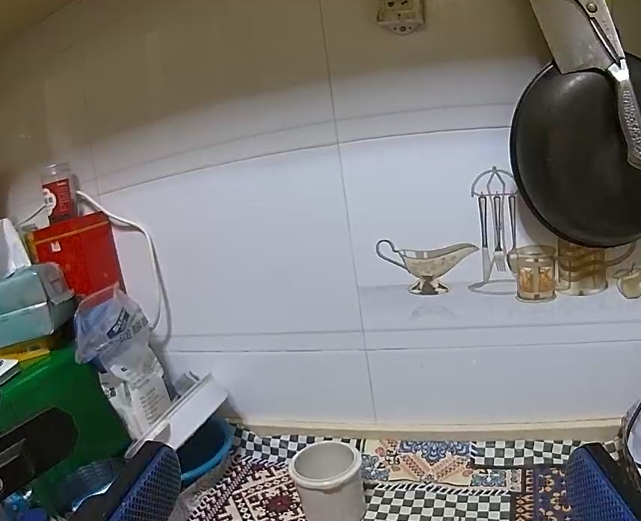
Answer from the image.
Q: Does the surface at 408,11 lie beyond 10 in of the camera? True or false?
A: True
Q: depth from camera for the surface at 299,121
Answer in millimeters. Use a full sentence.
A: From the lens, the surface at 299,121 is about 603 mm away.
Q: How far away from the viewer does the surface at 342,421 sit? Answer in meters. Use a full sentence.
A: In this image, the depth of the surface at 342,421 is roughly 0.701 m.
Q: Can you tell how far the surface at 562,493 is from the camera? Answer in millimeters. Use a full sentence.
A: The z-distance from the camera to the surface at 562,493 is 492 mm.
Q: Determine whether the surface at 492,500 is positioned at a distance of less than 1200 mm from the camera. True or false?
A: True
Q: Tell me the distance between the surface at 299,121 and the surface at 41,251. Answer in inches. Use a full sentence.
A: In the real scene, the surface at 299,121 and the surface at 41,251 are separated by 19.1 in, point to point.
